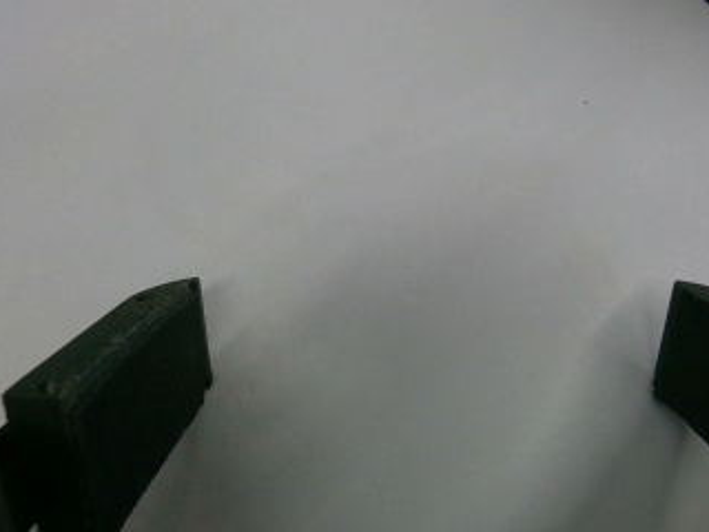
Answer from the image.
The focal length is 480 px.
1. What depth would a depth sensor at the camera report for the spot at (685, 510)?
8.7 cm.
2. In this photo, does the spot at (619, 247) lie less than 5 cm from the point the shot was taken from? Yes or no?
No.
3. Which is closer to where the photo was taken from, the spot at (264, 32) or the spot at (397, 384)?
The spot at (397, 384).
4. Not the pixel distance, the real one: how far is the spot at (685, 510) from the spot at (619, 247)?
5.7 cm.
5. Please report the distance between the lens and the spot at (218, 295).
11.3 cm.
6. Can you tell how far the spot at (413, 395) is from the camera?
10.0 cm.
